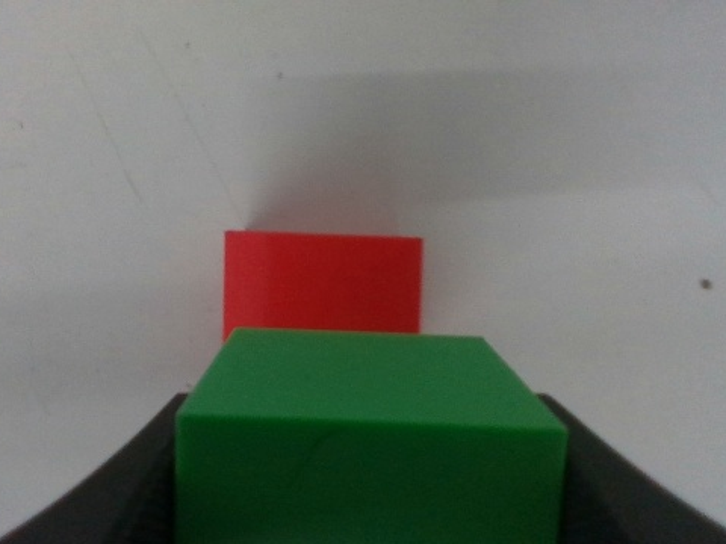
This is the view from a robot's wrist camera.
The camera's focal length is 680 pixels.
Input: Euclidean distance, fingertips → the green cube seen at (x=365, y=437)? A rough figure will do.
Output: About 3 centimetres straight-line.
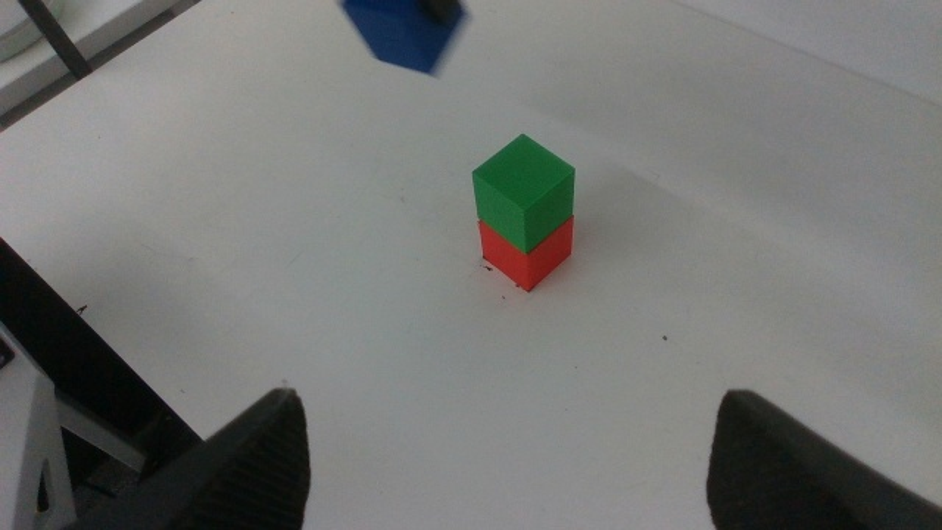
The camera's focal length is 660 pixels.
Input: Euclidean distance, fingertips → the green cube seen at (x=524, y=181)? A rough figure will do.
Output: About 33 centimetres straight-line.
